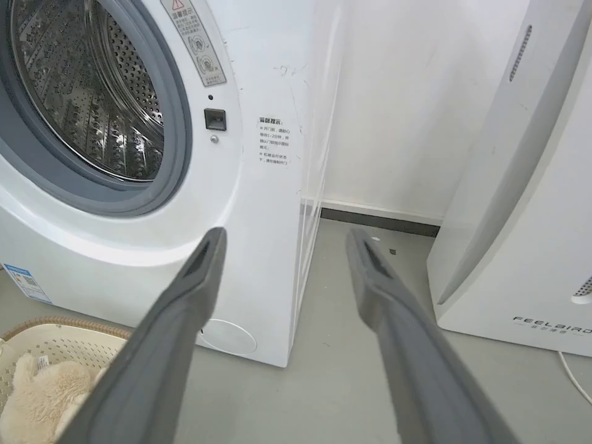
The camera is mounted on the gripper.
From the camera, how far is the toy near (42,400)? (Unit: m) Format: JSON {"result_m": 0.41}
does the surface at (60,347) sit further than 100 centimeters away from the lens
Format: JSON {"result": false}
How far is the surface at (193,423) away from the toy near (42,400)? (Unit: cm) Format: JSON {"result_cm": 23}
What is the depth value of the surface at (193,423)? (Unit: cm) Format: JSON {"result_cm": 51}
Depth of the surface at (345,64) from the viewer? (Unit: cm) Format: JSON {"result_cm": 70}
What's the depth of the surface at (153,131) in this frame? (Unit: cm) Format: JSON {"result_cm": 65}
